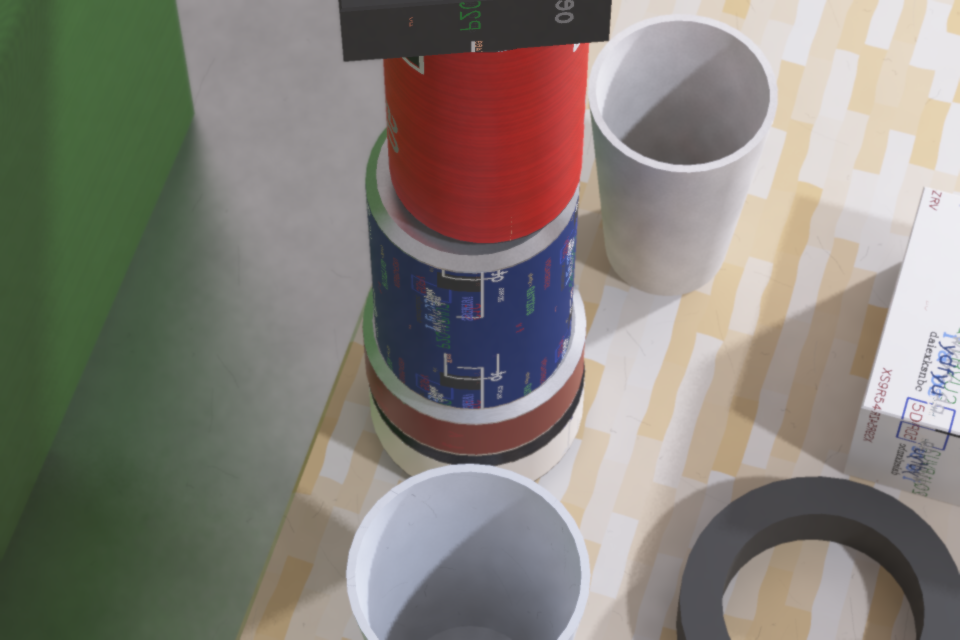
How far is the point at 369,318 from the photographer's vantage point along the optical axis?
104.4 centimetres

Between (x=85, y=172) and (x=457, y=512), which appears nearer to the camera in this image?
(x=457, y=512)

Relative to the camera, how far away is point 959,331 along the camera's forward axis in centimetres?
105.3

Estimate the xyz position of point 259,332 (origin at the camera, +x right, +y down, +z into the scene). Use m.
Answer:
(-0.157, 0.009, 1.957)

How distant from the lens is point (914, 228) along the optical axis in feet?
3.529

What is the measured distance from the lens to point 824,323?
112.2 centimetres

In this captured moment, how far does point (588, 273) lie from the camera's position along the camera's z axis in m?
1.133

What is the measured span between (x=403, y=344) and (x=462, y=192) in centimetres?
11.1

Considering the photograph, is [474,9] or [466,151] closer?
[474,9]

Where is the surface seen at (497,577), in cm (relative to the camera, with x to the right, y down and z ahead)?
(0.6, 9.5, 102.0)

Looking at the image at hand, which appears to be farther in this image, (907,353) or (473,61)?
(907,353)

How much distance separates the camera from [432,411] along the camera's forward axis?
1.027m

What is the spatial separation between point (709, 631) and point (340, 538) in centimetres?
15.1

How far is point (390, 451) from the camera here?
3.551 feet

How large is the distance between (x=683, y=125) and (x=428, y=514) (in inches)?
8.67

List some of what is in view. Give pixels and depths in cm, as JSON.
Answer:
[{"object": "cup", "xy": [677, 118], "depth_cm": 110.7}]

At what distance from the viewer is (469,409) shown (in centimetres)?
101.9

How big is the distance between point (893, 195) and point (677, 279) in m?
0.107
